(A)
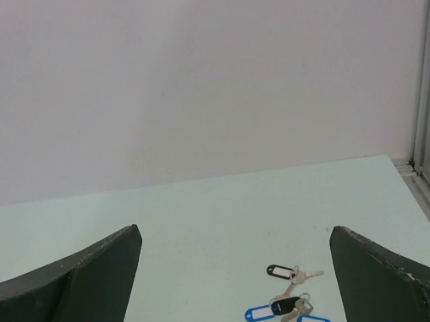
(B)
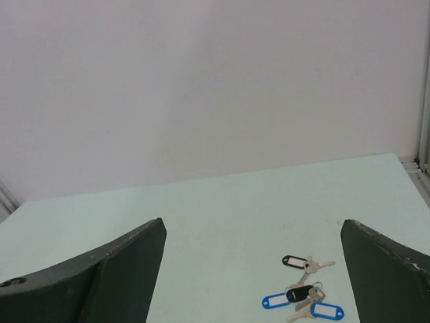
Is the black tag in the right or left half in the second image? Right
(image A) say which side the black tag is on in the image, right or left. Right
